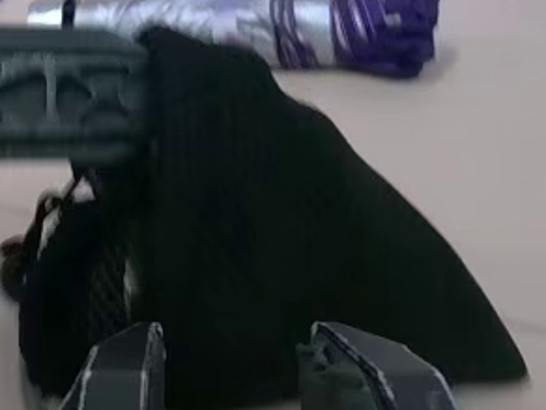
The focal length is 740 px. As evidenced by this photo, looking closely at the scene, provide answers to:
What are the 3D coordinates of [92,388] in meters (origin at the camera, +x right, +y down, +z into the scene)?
(-0.018, 0.019, 0.073)

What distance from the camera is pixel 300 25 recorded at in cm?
41.4

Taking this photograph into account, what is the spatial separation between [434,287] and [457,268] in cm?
1.2

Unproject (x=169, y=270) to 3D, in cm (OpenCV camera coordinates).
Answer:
(-2.2, 1.4, 15.7)

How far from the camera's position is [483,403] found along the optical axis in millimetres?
212

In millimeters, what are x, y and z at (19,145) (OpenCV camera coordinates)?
(-51, -12, 145)

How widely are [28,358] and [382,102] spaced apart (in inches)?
10.03

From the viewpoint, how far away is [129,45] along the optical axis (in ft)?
0.502

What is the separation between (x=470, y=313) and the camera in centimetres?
21.7

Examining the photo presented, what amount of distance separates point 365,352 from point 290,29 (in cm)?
34.9

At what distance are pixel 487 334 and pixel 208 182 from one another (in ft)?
0.348

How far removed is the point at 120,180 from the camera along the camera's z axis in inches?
6.20

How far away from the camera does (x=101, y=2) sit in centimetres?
44.8

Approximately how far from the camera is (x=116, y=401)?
0.233 ft

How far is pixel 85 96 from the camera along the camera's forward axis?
0.488 ft

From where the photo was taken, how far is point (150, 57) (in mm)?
154
